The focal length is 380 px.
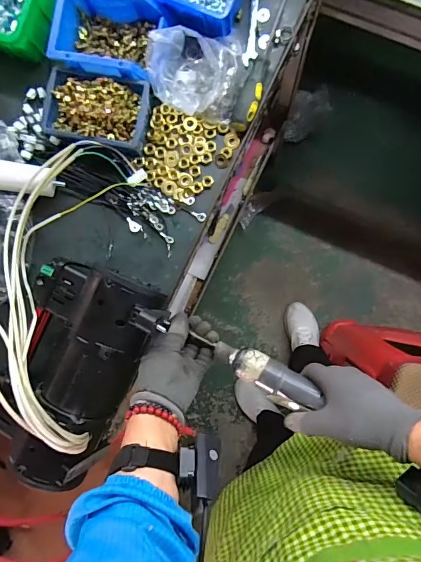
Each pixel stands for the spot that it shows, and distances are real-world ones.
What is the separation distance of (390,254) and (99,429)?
116.4 centimetres

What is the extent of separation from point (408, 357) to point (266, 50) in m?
0.656

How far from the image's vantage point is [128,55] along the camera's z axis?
0.554 m

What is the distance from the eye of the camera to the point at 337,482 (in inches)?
17.62

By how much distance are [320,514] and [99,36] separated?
67.6cm

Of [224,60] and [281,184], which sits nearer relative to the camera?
[224,60]

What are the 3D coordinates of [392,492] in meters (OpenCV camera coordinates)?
(0.200, 0.233, 0.417)

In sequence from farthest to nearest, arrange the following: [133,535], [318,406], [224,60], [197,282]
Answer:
1. [197,282]
2. [224,60]
3. [318,406]
4. [133,535]

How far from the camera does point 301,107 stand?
46.60 inches

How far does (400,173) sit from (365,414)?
1.113 metres

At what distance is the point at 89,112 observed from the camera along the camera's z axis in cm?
50.7

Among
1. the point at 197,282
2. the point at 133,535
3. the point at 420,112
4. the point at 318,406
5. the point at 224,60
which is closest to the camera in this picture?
the point at 133,535

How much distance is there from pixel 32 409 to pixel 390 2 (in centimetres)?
72.7

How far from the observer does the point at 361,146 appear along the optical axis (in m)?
1.284

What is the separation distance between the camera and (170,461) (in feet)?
1.291

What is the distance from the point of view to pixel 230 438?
1258 millimetres

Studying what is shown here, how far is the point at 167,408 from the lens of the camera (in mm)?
431

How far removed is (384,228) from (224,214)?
68.3 cm

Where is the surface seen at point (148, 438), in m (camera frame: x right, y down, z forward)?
(-0.064, 0.162, 0.390)

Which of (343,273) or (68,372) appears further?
(343,273)

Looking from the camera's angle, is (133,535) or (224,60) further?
(224,60)

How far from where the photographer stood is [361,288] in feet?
4.025

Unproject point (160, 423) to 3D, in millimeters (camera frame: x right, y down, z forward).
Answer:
(-55, 157, 419)
